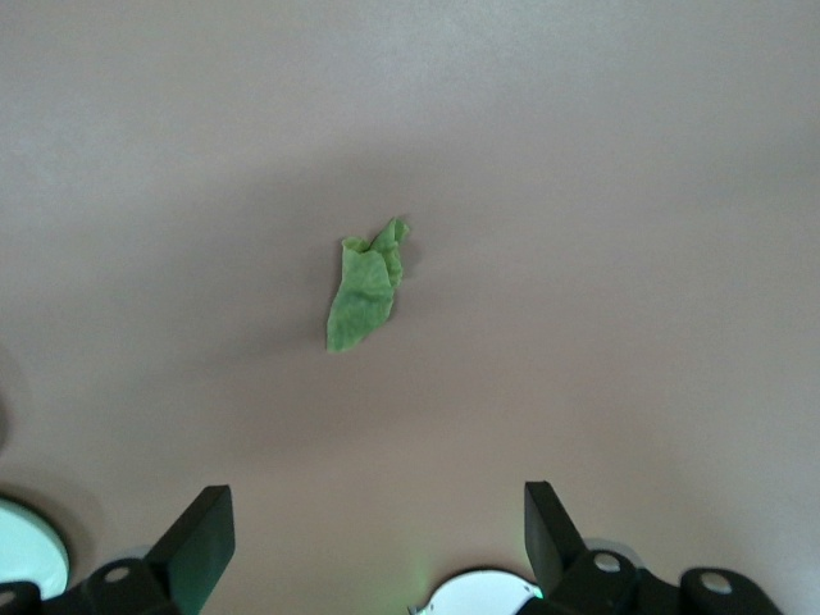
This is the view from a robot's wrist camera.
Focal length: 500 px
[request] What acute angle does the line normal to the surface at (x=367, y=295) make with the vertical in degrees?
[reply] about 8 deg
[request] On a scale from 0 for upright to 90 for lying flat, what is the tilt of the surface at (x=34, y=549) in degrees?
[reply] about 81 deg
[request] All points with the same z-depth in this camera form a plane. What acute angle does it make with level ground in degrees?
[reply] about 23 deg
